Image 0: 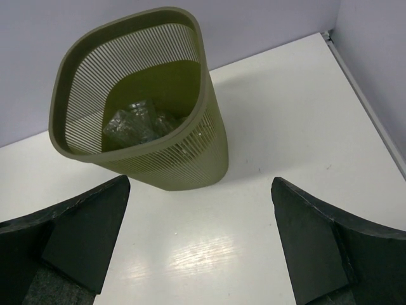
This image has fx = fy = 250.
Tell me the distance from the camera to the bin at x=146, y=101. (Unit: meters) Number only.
0.552
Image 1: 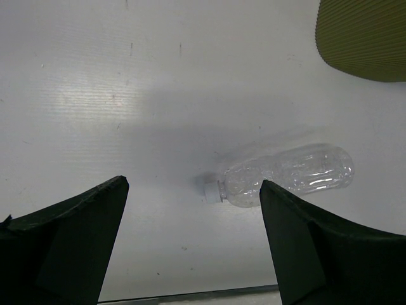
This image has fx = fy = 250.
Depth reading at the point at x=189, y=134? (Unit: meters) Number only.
0.358
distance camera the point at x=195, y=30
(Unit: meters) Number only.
0.332
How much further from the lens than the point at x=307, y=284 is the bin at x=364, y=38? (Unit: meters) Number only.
0.207
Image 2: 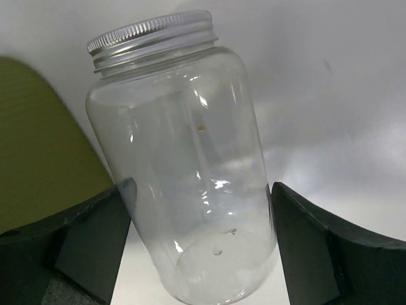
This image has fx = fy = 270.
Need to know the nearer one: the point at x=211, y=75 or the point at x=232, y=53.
point at x=211, y=75
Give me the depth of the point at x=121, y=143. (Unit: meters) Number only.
0.106
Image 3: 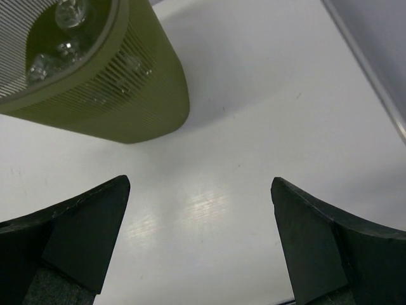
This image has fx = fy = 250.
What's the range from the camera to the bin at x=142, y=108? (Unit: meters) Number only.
0.376
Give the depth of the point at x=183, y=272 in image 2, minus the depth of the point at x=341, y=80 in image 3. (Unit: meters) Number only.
-0.342
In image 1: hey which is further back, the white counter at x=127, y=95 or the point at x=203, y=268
point at x=203, y=268
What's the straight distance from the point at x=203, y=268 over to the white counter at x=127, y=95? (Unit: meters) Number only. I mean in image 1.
0.293
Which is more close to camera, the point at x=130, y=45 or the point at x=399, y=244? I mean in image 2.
point at x=399, y=244
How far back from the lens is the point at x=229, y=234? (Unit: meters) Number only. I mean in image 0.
0.539
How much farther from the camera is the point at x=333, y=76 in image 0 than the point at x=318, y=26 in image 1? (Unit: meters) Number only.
0.256
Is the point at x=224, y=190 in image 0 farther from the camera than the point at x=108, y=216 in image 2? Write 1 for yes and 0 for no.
1
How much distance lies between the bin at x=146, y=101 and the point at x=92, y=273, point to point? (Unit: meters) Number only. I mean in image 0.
0.483
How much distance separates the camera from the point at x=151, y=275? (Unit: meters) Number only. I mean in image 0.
0.547
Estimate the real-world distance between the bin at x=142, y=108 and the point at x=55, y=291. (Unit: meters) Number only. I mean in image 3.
0.318
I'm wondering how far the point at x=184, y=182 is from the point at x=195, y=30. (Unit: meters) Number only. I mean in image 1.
0.212
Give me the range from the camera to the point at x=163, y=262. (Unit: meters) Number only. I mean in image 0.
0.552
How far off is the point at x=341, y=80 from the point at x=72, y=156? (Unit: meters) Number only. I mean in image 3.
0.605
